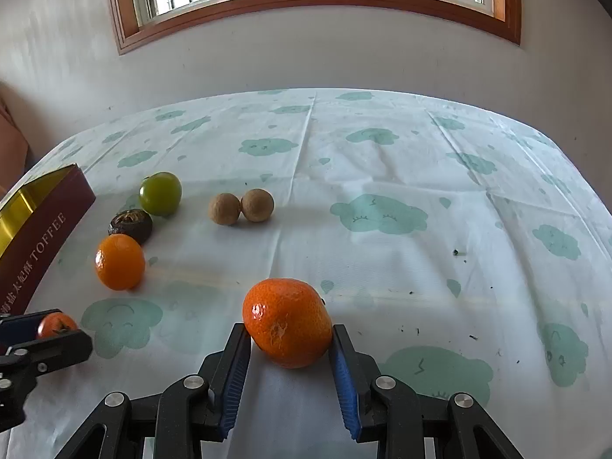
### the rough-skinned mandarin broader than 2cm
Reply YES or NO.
YES.

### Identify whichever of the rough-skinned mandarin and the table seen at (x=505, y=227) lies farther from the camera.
The table.

